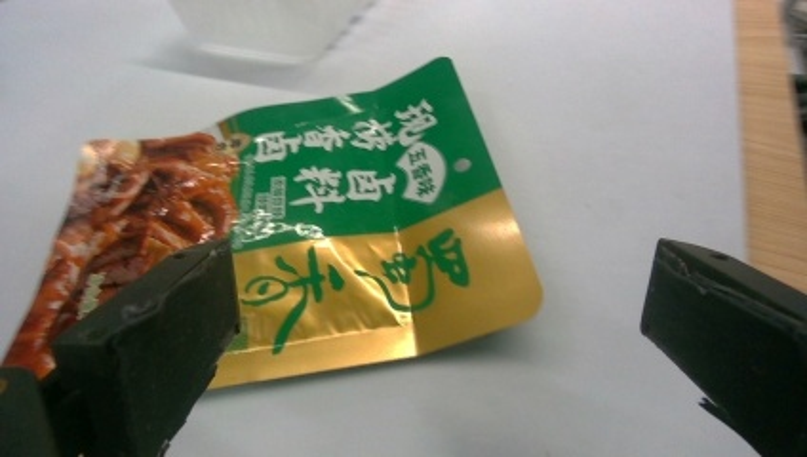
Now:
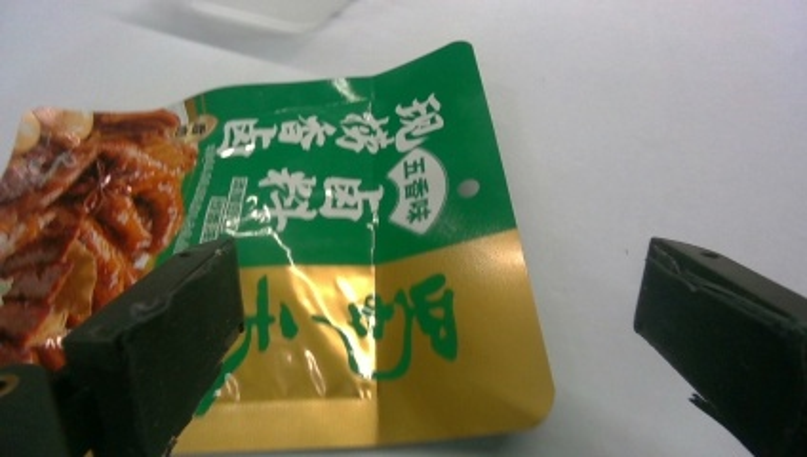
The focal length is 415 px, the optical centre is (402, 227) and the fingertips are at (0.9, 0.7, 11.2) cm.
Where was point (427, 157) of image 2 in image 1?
[426, 147]
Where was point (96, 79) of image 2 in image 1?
[129, 115]
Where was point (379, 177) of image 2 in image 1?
[390, 166]
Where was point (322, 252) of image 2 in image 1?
[354, 225]
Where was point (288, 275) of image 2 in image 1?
[330, 244]
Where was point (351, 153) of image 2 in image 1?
[364, 151]
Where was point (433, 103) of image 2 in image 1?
[425, 107]
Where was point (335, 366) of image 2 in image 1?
[378, 305]
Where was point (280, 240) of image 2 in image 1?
[319, 220]
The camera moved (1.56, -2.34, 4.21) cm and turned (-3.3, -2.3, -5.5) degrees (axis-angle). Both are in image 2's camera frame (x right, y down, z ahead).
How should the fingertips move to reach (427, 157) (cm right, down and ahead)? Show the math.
Same point in image 1: (426, 147)
Lens distortion: small
With the camera's turn undone = (426, 147) rotated by (3.3, 2.3, 5.5) degrees = (452, 125)
Parallax in y = 125 - 157 = -32 px
Pixels from centre = 125 - 227 = -102 px
Depth = (focal length × move down - pixels from centre × move ahead) / parallax = (415 × (-2.34) - (-102) × 4.21) / (-32) = (-971.1 - (-429.42)) / (-32) = -541.68 / (-32) = 16.9 cm
Right of the camera = (x - centre x) × depth / focal length = (427 - 402) × 16.9 / 415 = 1.0 cm
Down from the camera = (y - centre y) × depth / focal length = (157 - 227) × 16.9 / 415 = -2.9 cm
From the fingertips = (right, down, depth) - fingertips = (1.0, -2.9, 16.9) - (0.9, 0.7, 11.2) = (0.1, -3.6, 5.7) cm
Would closing now pinch that exact spot? no
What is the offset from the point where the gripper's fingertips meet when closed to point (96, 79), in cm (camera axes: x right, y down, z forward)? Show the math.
Same point in image 1: (129, 115)
Lens distortion: small
With the camera's turn undone = (129, 115) rotated by (3.3, 2.3, 5.5) degrees = (160, 67)
Parallax in x = 160 - 96 = 64 px
Pixels from centre = 160 - 402 = -242 px
Depth = (focal length × move right - pixels from centre × move ahead) / parallax = (415 × 1.56 - (-242) × 4.21) / 64 = (647.4 - (-1018.82)) / 64 = 1666.22 / 64 = 26.0 cm
Right of the camera ≈ -19.4 cm
Down from the camera ≈ -9.5 cm
From the fingertips = (right, down, depth) - fingertips = (-19.4, -9.5, 26.0) - (0.9, 0.7, 11.2) = (-20.3, -10.2, 14.8) cm
Would closing now pinch that exact spot? no
